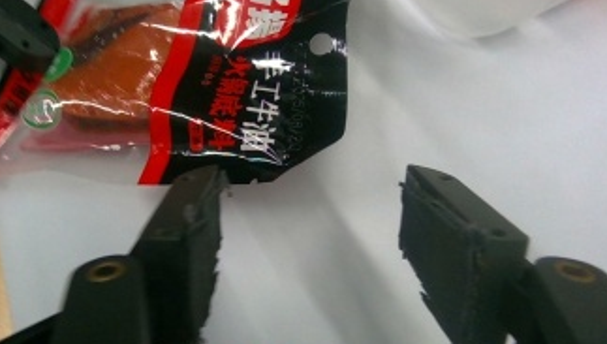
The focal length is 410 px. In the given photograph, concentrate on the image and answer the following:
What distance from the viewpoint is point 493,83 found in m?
0.168

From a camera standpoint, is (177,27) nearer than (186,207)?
No

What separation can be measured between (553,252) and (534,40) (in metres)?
0.090

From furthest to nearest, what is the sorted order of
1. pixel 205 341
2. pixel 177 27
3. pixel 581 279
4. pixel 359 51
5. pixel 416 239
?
1. pixel 359 51
2. pixel 177 27
3. pixel 205 341
4. pixel 416 239
5. pixel 581 279

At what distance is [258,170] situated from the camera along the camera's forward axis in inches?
5.50

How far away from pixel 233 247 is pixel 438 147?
85 millimetres

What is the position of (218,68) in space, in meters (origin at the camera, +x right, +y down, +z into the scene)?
(-0.031, -0.038, 0.149)

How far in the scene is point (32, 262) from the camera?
147 millimetres

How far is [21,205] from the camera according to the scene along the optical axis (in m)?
0.157

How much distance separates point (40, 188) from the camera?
0.160 metres

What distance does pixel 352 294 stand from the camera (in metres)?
0.137

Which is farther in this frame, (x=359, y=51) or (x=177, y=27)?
(x=359, y=51)

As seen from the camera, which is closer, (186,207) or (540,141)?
(186,207)

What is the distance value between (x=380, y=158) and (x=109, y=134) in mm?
102

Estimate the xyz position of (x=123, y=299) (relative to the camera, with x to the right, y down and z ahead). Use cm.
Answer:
(-2.6, 1.9, 5.8)

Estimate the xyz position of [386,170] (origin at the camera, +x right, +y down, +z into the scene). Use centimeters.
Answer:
(3.0, -0.1, 15.5)

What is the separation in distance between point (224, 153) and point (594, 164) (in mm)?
131

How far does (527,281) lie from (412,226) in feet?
0.093

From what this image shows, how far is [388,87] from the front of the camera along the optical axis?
0.171 m

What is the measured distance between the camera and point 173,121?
0.471 feet

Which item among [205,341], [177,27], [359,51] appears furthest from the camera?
[359,51]

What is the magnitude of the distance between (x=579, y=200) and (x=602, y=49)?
0.069 meters

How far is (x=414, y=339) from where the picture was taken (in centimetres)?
13.0
